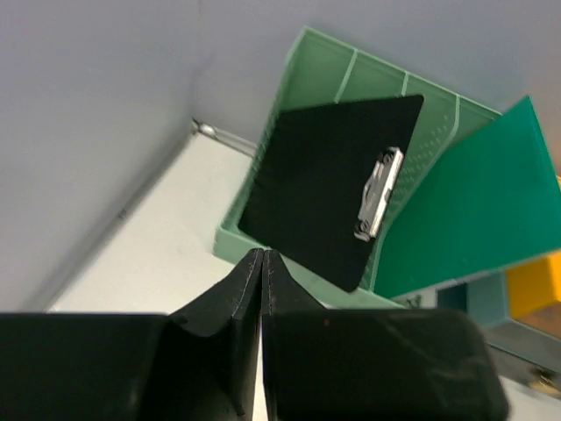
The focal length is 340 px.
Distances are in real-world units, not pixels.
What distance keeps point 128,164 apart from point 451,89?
50.9 cm

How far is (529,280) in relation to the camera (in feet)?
1.40

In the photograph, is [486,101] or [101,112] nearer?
[101,112]

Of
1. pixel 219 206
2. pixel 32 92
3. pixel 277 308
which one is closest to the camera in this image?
pixel 277 308

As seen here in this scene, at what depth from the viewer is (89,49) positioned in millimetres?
370

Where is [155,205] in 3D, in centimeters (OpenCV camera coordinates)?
(-21.1, -1.8, 59.7)

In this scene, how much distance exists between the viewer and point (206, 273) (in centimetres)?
55.3

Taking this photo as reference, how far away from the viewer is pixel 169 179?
633 mm

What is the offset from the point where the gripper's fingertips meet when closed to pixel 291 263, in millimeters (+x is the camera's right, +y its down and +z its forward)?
(27, 52, 345)

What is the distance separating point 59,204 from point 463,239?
1.703 ft

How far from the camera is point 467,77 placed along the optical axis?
0.47 m

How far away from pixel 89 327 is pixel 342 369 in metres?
0.02

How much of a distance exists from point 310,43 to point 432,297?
47.3cm

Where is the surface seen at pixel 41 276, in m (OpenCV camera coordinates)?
(-0.324, 0.084, 0.466)

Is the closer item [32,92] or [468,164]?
[32,92]

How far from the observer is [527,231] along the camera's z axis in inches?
14.26

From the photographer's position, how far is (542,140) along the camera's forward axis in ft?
1.30

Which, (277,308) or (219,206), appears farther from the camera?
(219,206)

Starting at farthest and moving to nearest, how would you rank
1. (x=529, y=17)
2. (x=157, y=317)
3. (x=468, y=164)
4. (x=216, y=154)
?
(x=216, y=154) → (x=468, y=164) → (x=529, y=17) → (x=157, y=317)

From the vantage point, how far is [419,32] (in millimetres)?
453

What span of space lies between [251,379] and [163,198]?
0.57 metres

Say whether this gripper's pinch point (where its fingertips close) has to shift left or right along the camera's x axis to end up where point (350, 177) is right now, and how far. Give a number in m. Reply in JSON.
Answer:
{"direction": "right", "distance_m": 0.091}

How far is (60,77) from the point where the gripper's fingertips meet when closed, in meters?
0.34

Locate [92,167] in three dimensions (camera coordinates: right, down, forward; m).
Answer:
(-0.254, -0.067, 0.468)

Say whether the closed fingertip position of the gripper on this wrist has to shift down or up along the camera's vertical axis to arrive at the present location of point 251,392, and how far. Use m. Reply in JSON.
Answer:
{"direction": "down", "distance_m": 0.023}

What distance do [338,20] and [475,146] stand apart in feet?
0.87

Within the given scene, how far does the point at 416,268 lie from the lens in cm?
48.4
